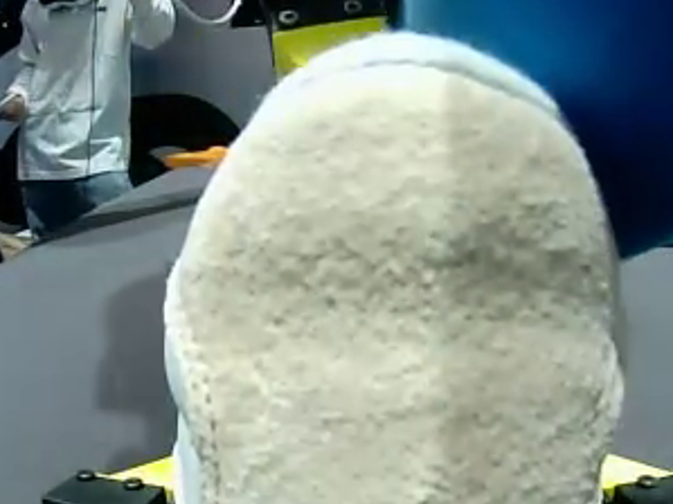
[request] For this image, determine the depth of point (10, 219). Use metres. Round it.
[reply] approx. 2.6 m
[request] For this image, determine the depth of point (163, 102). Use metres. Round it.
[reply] approx. 2.6 m
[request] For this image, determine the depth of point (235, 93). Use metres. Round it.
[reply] approx. 2.5 m
